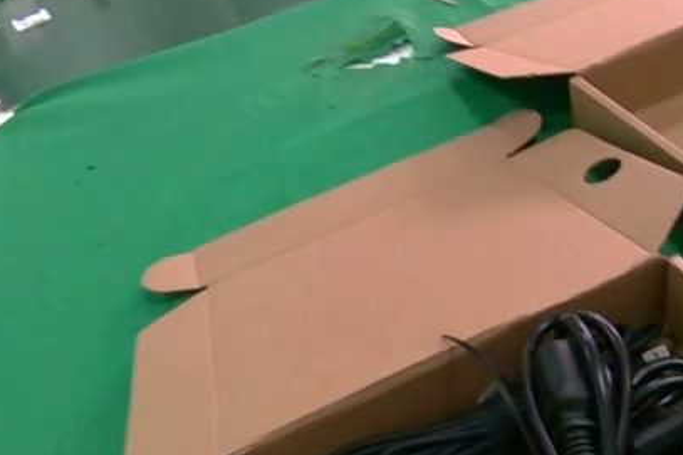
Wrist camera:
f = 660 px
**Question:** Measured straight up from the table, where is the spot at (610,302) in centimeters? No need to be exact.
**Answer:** 5 centimeters.

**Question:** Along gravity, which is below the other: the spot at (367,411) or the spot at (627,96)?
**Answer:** The spot at (627,96).

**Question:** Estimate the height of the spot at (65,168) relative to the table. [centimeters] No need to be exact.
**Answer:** 0 centimeters.

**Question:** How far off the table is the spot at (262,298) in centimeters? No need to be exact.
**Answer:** 2 centimeters.

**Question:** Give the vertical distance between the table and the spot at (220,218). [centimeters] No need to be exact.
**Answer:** 0 centimeters.

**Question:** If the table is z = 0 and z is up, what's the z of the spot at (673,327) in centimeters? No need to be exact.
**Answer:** 2 centimeters.

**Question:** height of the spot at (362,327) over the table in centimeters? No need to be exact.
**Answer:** 5 centimeters.

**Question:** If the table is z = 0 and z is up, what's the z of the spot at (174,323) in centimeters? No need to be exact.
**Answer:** 2 centimeters.

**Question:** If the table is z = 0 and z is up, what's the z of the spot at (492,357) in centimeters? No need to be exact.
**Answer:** 5 centimeters.

